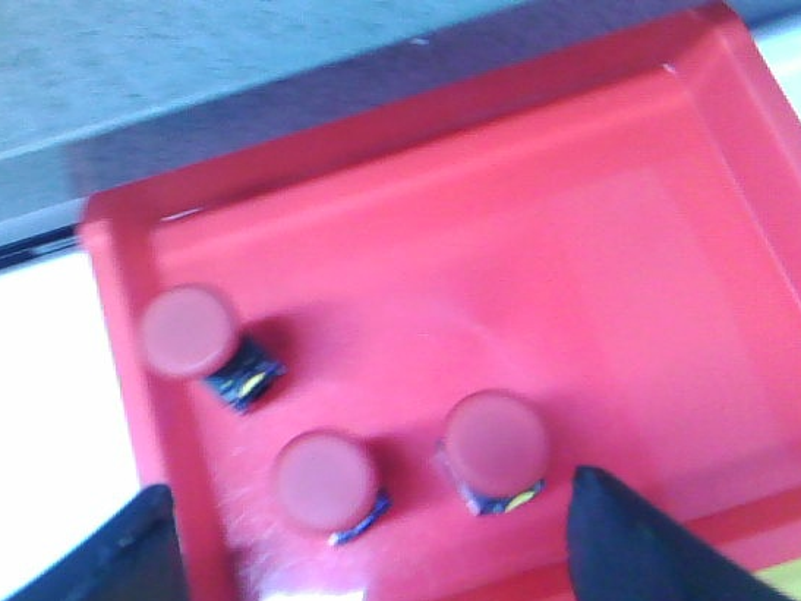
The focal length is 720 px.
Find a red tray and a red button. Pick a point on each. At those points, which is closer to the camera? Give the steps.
Red tray: at (609, 249), depth ≈ 34.6 cm
Red button: at (495, 440), depth ≈ 25.2 cm
Depths: 25.2 < 34.6
Closer: red button
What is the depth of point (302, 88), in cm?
28.9
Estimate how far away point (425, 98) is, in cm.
32.4
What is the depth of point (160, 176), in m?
0.32
